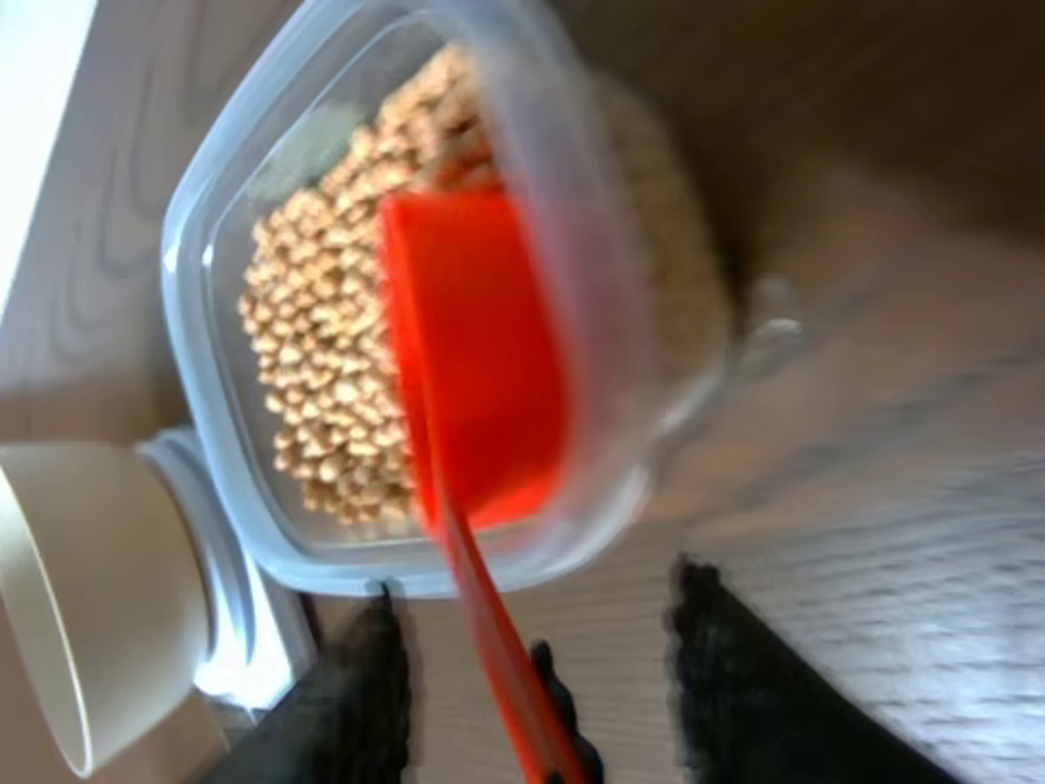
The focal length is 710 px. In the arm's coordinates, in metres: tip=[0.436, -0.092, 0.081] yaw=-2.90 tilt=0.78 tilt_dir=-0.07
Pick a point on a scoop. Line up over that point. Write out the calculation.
Scoop: at (471, 325)
Where the gripper would land: (800, 482)
Error right in the picture ≈ -0.026 m
Error up in the picture ≈ 0.040 m
Picture right, in the arm's axes = (cos(yaw), sin(yaw)) = (cos(-2.90), sin(-2.90)) = (-0.971, -0.239)
Picture up, in the arm's axes = (-sin(yaw), cos(yaw)) = (0.239, -0.971)
Move = error right · picture right + error up · picture up = -0.026 · (-0.971, -0.239) + 0.040 · (0.239, -0.971) = (0.035, -0.033) m
Target = tip + move = (0.436, -0.092) + (0.035, -0.033) = (0.471, -0.125) m
Distance to move = √(0.035² + (-0.033)²) = 0.048 m
Lined up already (within 0.02 m)? 0.048 ≥ 0.02, so no
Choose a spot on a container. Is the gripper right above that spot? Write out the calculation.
Container: at (349, 46)
Where the gripper would land: (800, 482)
Error right in the picture ≈ -0.067 m
Error up in the picture ≈ 0.091 m
Picture right, in the arm's axes = (cos(yaw), sin(yaw)) = (cos(-2.90), sin(-2.90)) = (-0.971, -0.239)
Picture up, in the arm's axes = (-sin(yaw), cos(yaw)) = (0.239, -0.971)
Move = error right · picture right + error up · picture up = -0.067 · (-0.971, -0.239) + 0.091 · (0.239, -0.971) = (0.087, -0.072) m
Target = tip + move = (0.436, -0.092) + (0.087, -0.072) = (0.523, -0.164) m
Distance to move = √(0.087² + (-0.072)²) = 0.113 m
Lined up (within 0.02 m)? 0.113 ≥ 0.02, so no
